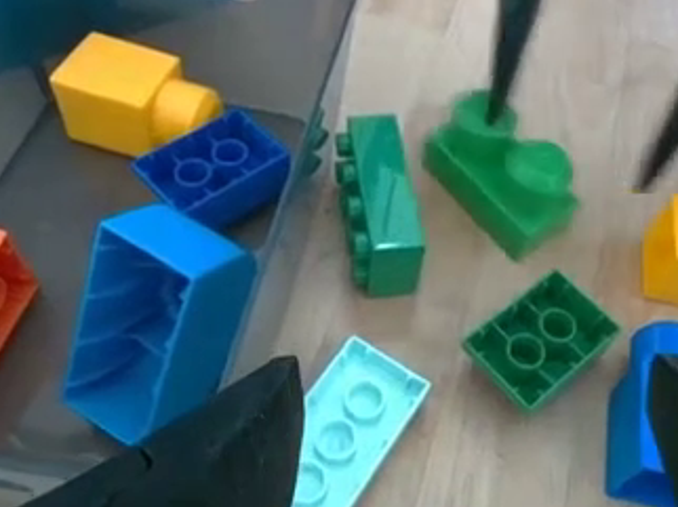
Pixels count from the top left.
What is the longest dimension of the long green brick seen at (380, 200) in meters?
about 0.070 metres
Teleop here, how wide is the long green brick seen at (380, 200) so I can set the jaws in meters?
about 0.027 metres
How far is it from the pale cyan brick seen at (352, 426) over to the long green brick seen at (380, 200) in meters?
about 0.079 metres
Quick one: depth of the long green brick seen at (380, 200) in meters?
about 0.244 metres
